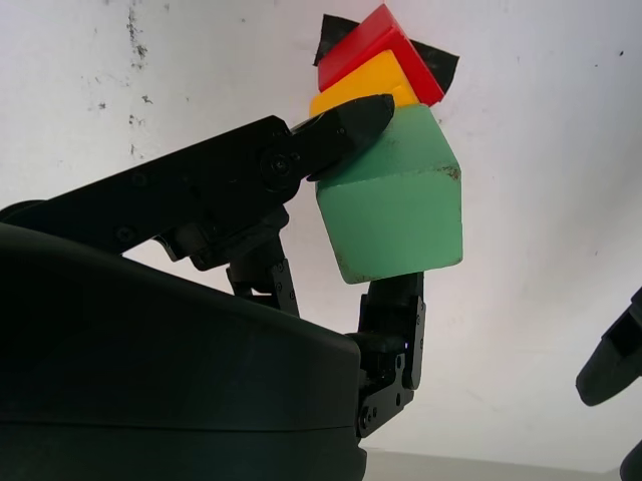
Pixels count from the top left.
point <513, 134> distance from lens:
27.2 cm
estimated depth of point <411, 49>:
18.9 cm
distance camera to point <506, 451>:
70.4 cm
proximity winner point <562, 176> vs point <306, 65>:
Point <306, 65>
estimated 3D distance, point <411, 49> to point <306, 65>:
7.4 cm
